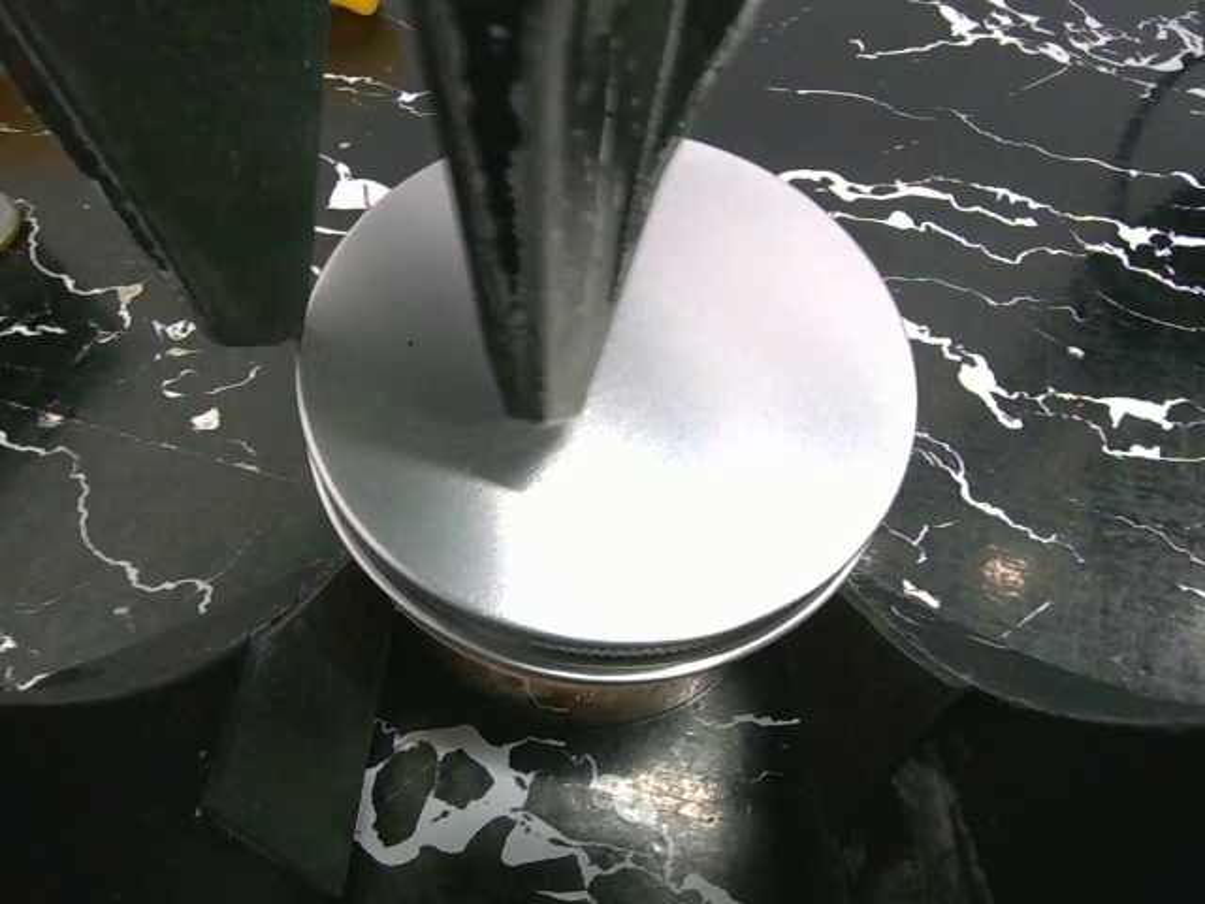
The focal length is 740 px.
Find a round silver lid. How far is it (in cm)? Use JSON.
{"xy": [729, 466], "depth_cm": 9.1}
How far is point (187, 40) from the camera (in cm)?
6.8
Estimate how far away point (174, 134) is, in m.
0.07
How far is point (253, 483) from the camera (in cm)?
16.4
